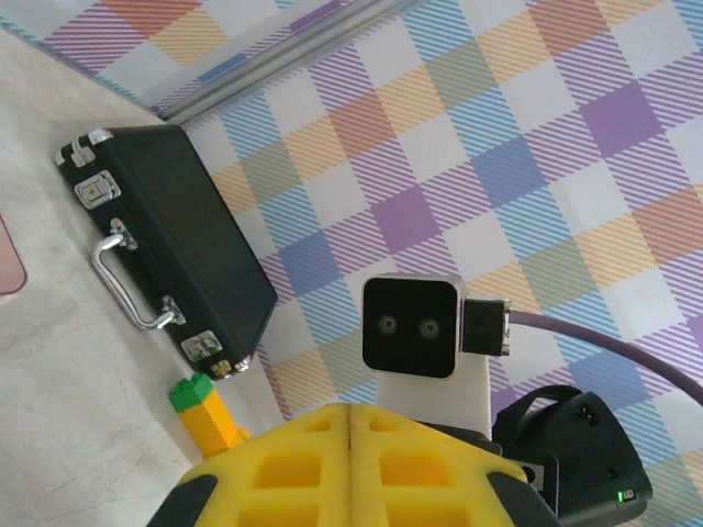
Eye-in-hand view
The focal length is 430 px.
Depth to point (285, 349), please. Give it in mm. No need to be exact. Use a full sentence.
From where the picture was taken, point (285, 349) is about 738mm away.
please estimate depth for point (188, 344)
Give it in mm. No need to be exact. Use a full sentence.
From the lens, point (188, 344) is about 481mm away.
Estimate the camera's range to point (254, 89). Give it in mm. No need to be exact. Use a full sentence.
The camera is separated from point (254, 89) by 752mm.
